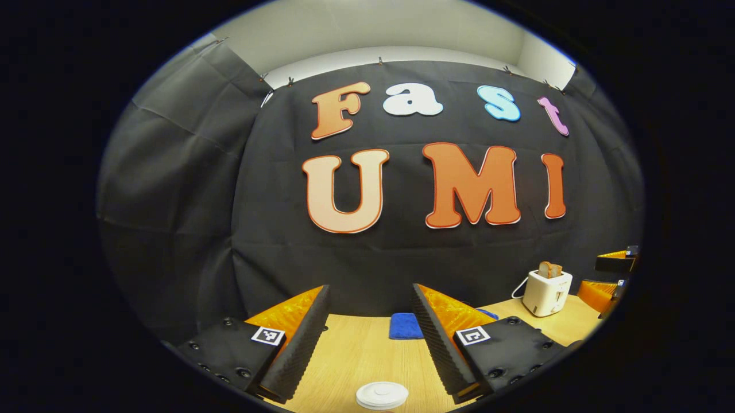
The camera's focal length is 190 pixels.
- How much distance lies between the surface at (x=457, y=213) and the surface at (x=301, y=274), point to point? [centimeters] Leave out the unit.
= 60.4
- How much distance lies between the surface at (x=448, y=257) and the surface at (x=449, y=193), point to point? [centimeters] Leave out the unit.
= 23.8
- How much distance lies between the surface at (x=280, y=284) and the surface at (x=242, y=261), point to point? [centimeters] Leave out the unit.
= 19.6
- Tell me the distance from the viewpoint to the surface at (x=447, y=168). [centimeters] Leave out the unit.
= 54.4
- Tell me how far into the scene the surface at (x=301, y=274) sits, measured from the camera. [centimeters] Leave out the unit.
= 62.3
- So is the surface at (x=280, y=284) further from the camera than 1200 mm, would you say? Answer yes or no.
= No.
